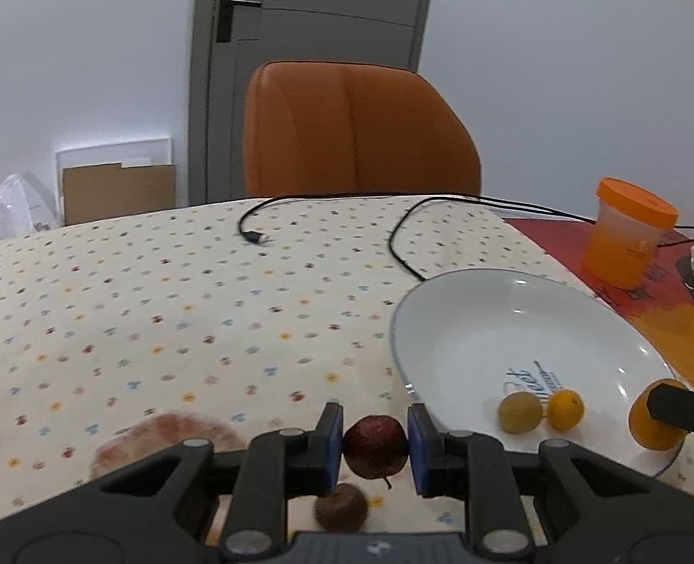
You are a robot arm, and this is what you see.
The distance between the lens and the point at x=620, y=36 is 30 in.
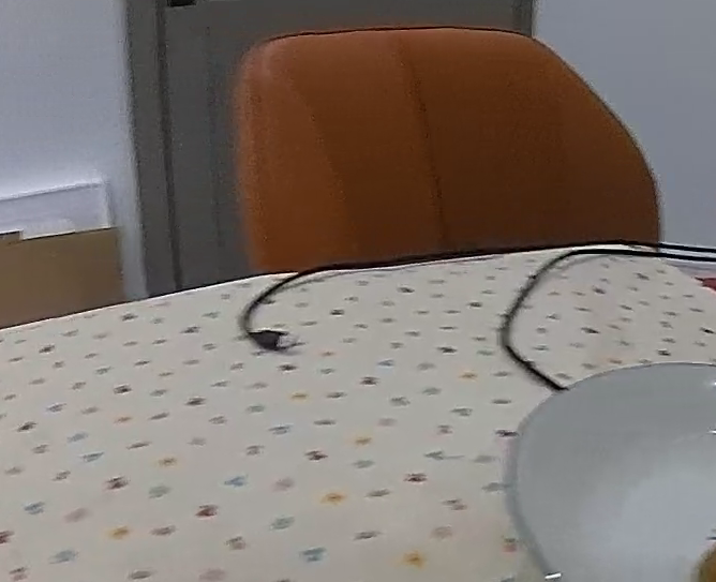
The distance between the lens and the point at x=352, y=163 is 26 in.
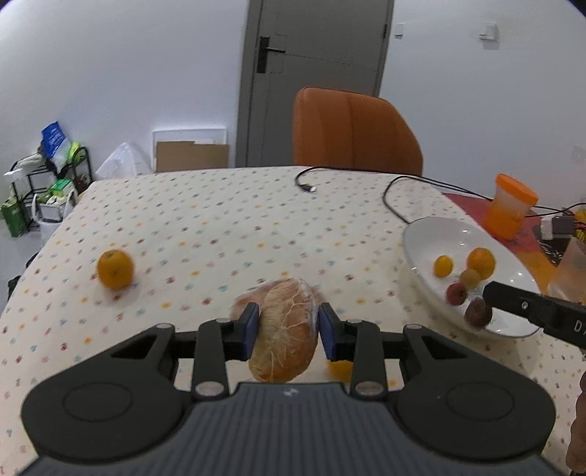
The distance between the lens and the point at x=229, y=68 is 51 in.
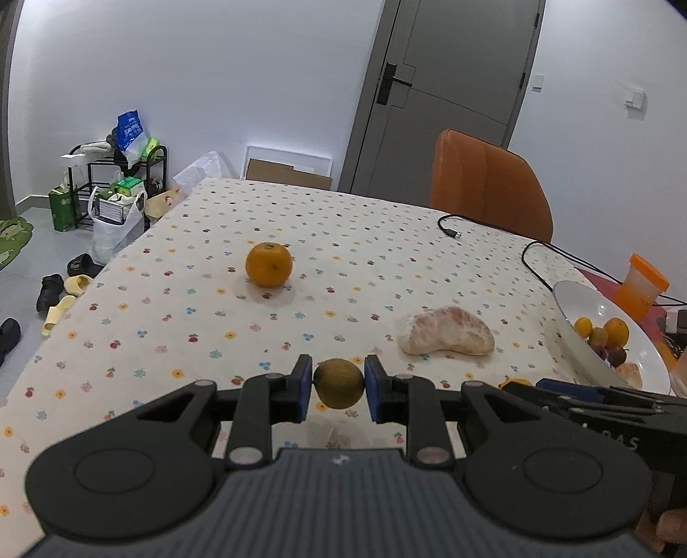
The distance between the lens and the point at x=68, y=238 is 55 in.
